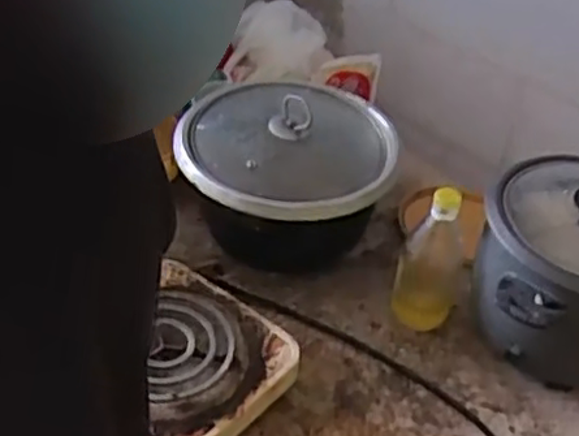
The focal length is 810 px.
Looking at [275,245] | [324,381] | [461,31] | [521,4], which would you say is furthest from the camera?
[461,31]

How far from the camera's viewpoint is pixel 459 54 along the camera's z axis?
1.422 metres

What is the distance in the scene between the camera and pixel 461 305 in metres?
0.945

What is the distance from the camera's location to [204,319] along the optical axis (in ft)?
2.631

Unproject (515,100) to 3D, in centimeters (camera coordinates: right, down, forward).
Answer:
(37.9, -19.5, 136.1)

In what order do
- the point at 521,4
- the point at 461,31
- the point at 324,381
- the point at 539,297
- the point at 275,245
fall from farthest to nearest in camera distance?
the point at 461,31
the point at 521,4
the point at 275,245
the point at 324,381
the point at 539,297

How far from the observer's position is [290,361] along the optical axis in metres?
0.785

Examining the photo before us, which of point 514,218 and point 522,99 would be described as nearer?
point 514,218

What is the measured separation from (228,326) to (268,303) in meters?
0.099

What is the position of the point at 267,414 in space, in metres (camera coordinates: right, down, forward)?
(-0.022, 0.192, 0.783)

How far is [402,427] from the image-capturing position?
0.793 meters

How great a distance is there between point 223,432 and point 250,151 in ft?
1.033

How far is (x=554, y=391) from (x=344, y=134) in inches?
14.24

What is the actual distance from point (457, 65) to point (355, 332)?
72.0cm

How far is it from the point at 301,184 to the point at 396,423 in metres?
0.274

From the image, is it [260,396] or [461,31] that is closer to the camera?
[260,396]

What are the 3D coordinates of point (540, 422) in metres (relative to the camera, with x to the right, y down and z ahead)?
(0.257, 0.209, 0.811)

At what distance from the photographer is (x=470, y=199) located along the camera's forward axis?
1.070 metres

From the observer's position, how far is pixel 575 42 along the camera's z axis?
1258mm

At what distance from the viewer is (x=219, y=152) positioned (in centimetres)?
89.2

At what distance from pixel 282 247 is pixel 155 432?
335 millimetres

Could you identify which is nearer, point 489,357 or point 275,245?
point 489,357

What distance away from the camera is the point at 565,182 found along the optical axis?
84.4cm
